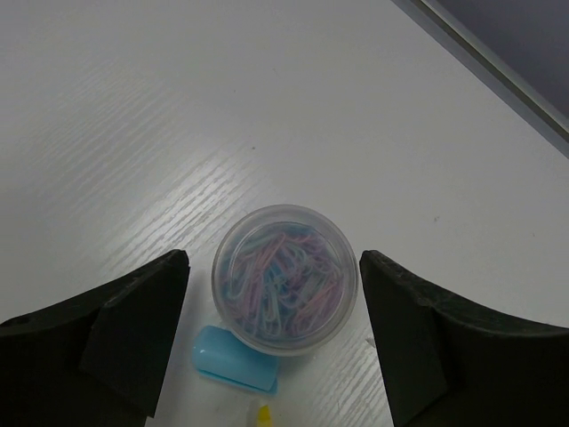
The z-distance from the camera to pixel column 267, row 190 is 0.19 metres.
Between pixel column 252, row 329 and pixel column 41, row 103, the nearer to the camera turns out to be pixel column 252, row 329.
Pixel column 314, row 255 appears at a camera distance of 0.14 metres.
